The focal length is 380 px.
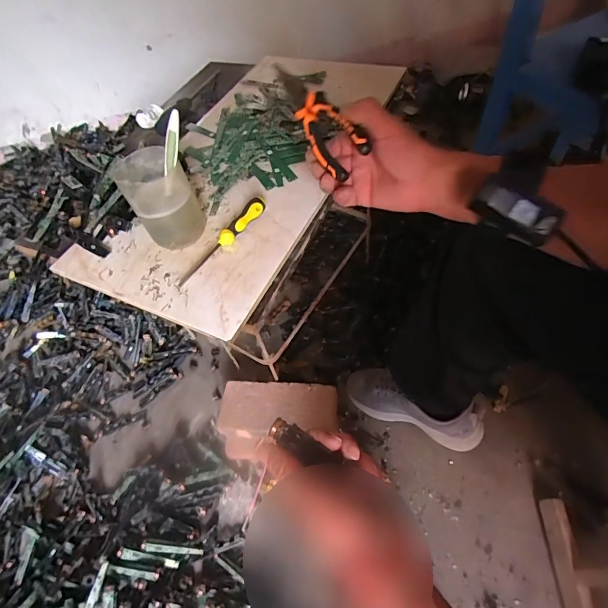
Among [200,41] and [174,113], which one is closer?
[174,113]

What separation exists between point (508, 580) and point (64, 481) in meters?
0.82

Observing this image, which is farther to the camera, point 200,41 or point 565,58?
point 200,41

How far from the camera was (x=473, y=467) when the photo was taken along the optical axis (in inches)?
27.62

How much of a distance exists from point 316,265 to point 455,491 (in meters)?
0.59

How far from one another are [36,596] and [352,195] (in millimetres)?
794

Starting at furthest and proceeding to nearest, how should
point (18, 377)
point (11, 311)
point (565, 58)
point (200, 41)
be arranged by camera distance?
1. point (200, 41)
2. point (11, 311)
3. point (18, 377)
4. point (565, 58)

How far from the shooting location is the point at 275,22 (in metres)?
1.15

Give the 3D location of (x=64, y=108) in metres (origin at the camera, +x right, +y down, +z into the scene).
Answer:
(-0.764, -0.622, 1.226)

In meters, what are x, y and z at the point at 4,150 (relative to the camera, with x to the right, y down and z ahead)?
(-1.001, -0.514, 1.284)

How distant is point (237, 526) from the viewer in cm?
70.1

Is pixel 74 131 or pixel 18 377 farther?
pixel 74 131

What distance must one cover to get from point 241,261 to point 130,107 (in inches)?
43.80

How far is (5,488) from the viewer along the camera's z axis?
73.5cm

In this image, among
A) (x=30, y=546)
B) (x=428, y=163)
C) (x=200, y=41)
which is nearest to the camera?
(x=428, y=163)

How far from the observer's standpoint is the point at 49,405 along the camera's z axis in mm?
836

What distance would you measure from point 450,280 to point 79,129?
4.439 feet

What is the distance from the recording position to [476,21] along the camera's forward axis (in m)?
1.07

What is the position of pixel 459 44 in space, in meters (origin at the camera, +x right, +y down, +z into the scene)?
(0.461, -0.766, 1.137)

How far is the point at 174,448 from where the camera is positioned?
78.3cm

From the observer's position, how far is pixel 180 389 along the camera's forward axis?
0.86 metres

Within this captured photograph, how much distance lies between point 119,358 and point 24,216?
64.1cm

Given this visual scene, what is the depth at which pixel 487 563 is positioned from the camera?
24.42 inches
